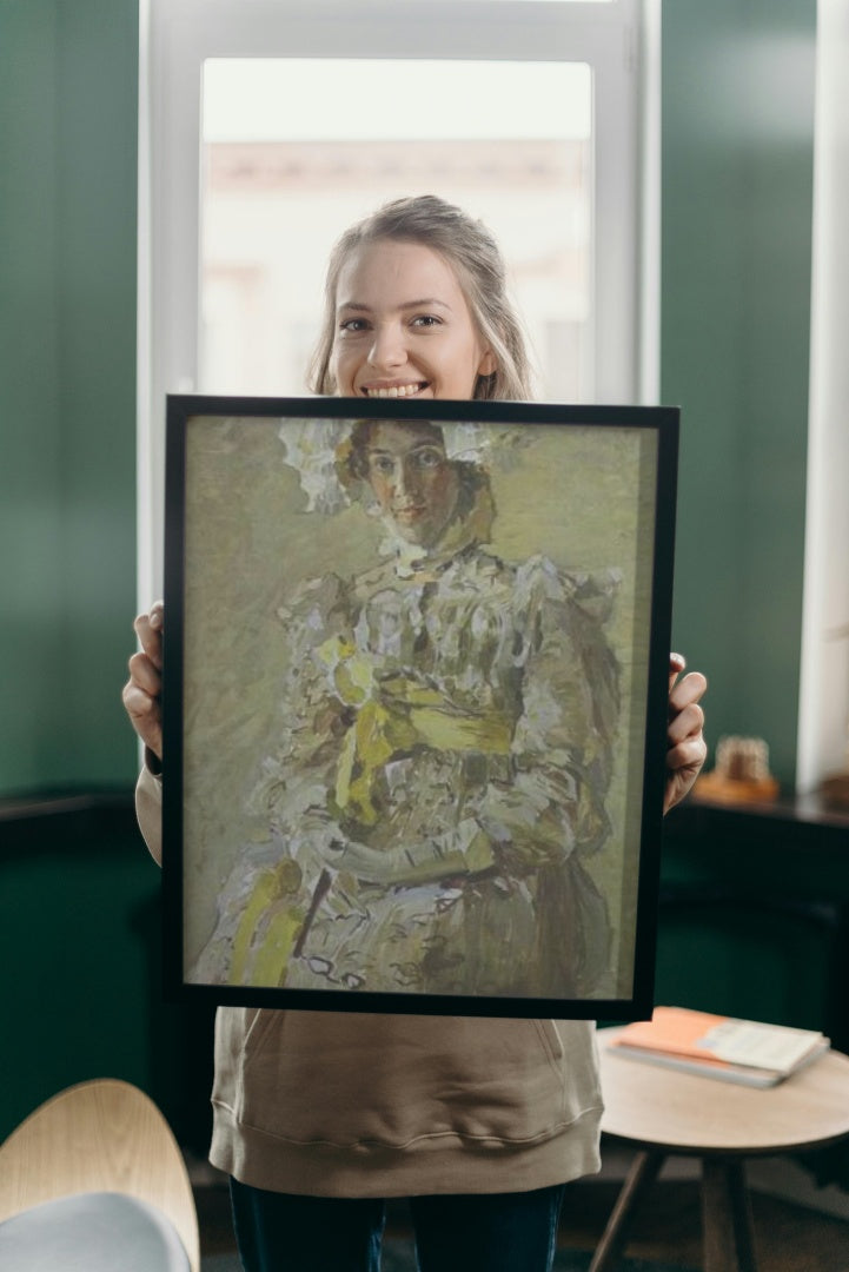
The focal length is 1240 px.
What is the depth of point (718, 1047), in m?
1.978
